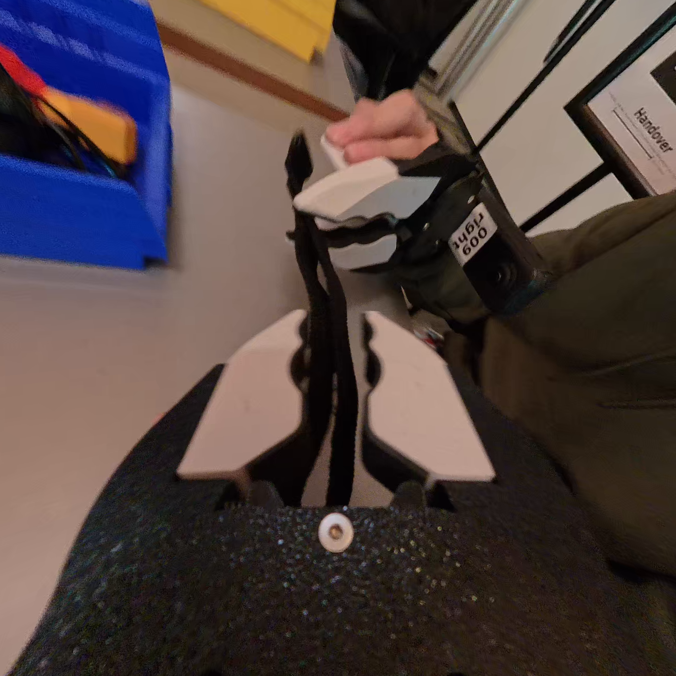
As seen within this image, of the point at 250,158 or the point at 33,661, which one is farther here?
the point at 250,158

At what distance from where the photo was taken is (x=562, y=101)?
224.8 cm

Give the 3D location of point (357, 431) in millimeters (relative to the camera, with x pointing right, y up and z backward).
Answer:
(20, -95, -287)

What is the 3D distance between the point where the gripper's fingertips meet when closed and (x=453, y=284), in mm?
252

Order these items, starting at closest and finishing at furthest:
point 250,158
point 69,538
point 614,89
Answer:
point 69,538, point 250,158, point 614,89

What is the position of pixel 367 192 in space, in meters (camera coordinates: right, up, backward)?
(0.015, 0.075, -0.147)

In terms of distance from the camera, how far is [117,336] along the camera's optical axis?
0.226 m

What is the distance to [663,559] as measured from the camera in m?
0.218

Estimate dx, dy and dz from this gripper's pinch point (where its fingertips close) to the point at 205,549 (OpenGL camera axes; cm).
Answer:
(-2.1, -4.5, 9.6)

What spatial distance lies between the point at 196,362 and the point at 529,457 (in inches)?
9.63

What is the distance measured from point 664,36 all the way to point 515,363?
1.711 ft

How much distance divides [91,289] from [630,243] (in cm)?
50.9

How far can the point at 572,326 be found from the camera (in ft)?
1.077

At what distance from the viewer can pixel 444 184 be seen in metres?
0.180

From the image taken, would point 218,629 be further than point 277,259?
No

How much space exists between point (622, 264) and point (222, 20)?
2.120 feet

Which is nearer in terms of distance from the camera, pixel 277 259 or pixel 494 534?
pixel 494 534

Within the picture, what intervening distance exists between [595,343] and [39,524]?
0.493 meters

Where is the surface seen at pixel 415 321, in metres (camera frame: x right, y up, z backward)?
(0.139, 0.030, -0.511)

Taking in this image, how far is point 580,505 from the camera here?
26.9 centimetres

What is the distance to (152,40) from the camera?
10.14 inches

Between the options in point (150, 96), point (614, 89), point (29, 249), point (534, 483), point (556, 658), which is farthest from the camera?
point (614, 89)

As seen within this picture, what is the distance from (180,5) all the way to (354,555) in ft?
2.177

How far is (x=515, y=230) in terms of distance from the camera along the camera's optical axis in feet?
0.663

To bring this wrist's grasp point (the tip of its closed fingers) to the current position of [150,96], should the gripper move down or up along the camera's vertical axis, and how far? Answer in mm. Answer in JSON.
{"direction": "up", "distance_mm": 235}

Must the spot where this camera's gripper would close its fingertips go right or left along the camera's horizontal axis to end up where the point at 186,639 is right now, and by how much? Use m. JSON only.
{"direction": "left", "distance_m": 0.020}

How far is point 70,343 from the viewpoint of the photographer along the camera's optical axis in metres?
0.210
